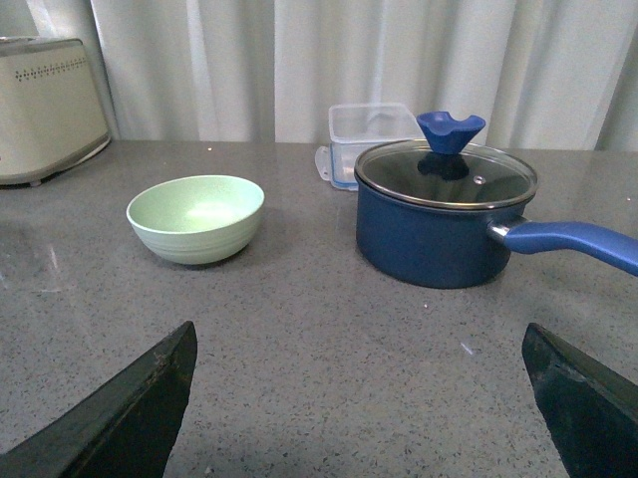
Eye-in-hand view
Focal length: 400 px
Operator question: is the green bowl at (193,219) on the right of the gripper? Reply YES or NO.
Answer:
NO.
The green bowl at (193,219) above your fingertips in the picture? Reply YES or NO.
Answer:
YES.
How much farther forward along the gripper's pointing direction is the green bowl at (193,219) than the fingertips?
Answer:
32.4 centimetres from the fingertips.
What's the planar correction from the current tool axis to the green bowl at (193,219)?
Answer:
Shift 15.1 centimetres to the left and 13.0 centimetres down.
